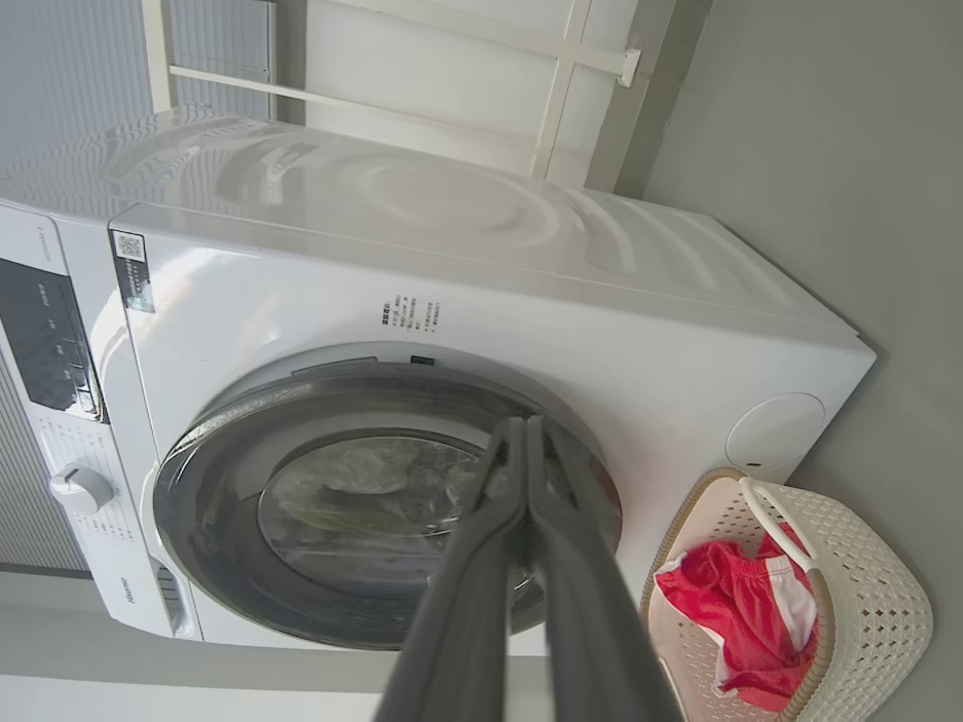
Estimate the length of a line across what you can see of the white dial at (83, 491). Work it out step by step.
Actual size: about 5.6 cm
Endpoints: (62, 471), (100, 508)
Size in the image = sqrt((100 - 62)^2 + (508 - 471)^2) = 53 px
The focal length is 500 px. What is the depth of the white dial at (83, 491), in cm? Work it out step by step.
Distance from the camera = focal length * actual size / size in the image = 500 * 5.6 / 53 = 52.8 cm
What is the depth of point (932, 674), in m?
0.415
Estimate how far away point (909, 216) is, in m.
0.495
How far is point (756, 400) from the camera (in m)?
0.511
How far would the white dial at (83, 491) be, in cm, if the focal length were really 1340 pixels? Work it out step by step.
Distance from the camera = focal length * actual size / size in the image = 1340 * 5.6 / 53 = 141.6 cm
